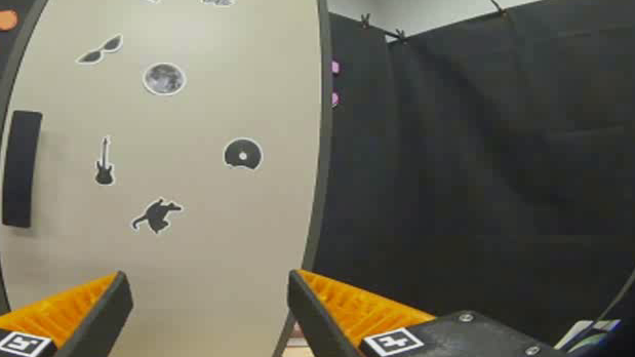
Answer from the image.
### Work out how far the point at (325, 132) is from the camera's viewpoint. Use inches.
15.6 inches

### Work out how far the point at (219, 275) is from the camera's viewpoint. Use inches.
13.5 inches

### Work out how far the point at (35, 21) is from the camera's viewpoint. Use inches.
8.9 inches

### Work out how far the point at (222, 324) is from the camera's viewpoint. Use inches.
14.0 inches

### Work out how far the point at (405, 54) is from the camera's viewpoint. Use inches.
46.8 inches

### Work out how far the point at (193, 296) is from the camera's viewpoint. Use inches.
13.0 inches

